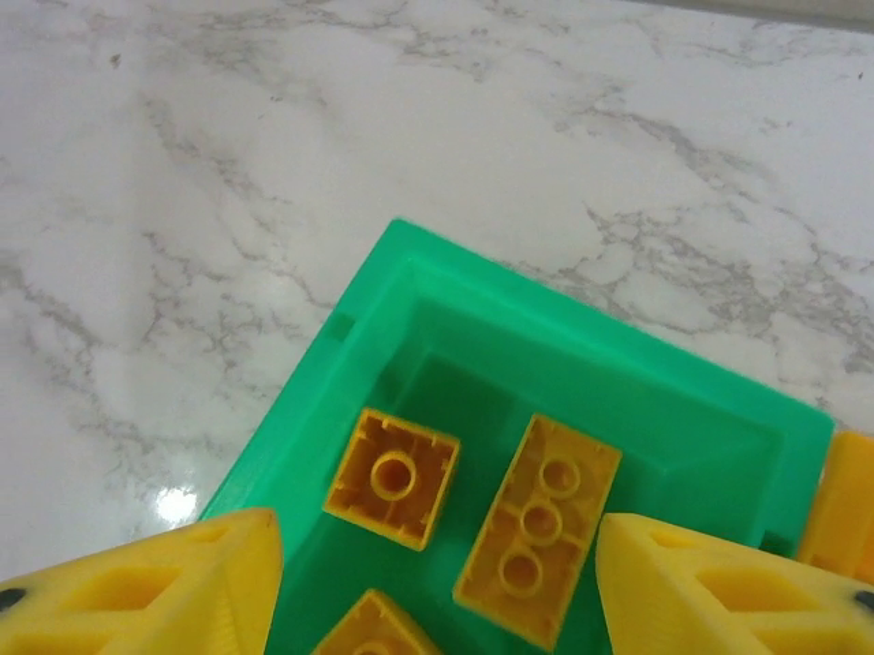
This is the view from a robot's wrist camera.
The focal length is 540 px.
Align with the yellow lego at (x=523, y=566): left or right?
right
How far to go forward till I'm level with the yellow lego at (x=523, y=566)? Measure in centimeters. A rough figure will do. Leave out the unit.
5
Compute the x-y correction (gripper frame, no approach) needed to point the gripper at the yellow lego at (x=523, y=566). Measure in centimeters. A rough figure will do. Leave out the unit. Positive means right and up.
[3, -6]
